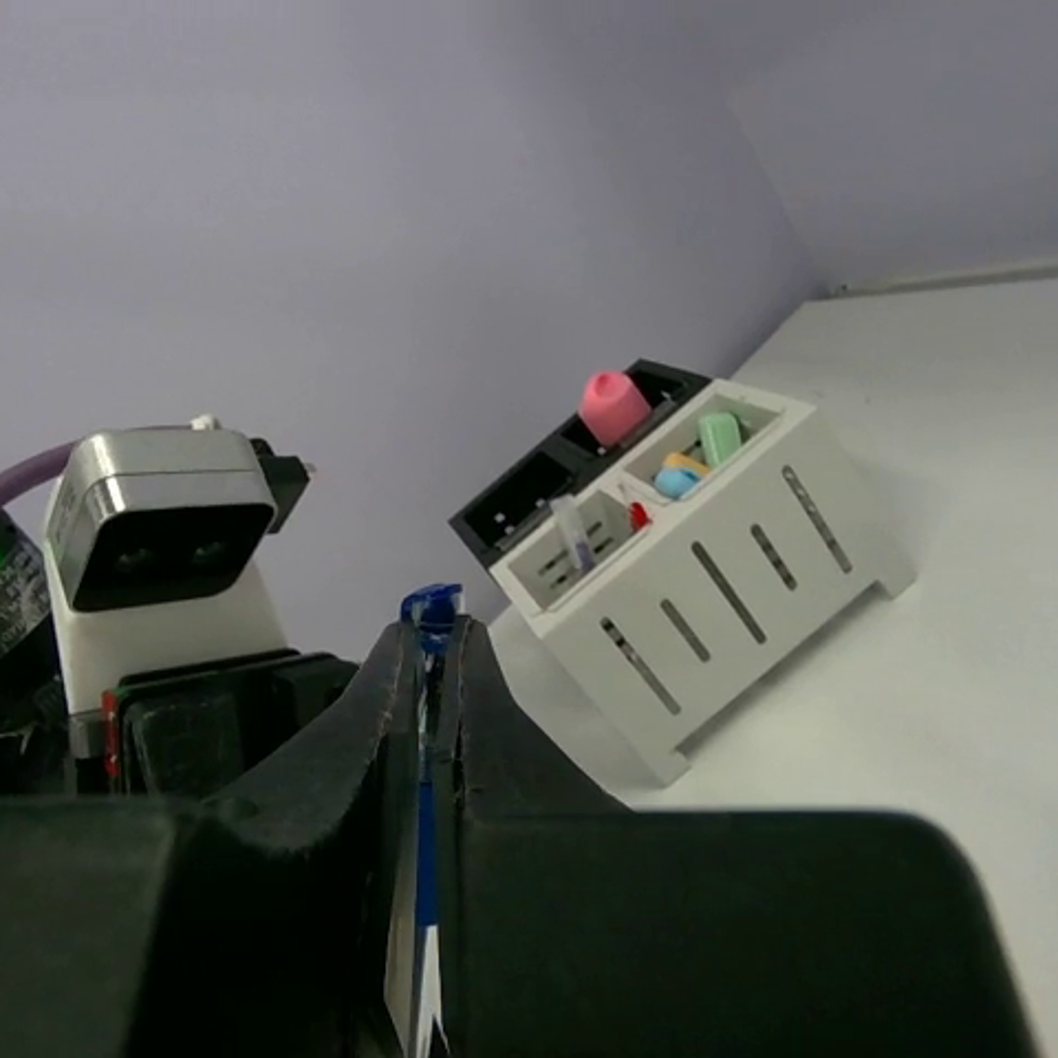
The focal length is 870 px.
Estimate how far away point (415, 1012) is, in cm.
8.8
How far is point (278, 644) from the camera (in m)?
0.240
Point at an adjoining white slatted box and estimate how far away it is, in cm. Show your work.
Pixel: (697, 600)
Opposite edges: (575, 678), (845, 454)
Span in the image = sqrt((845 - 575)**2 + (678 - 454)**2) = 351 px
Physical span ~ 18.4 cm
Distance from the camera = focal length * physical span / span in the image = 870 * 18.4 / 351 = 45.6 cm
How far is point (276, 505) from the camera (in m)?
0.206
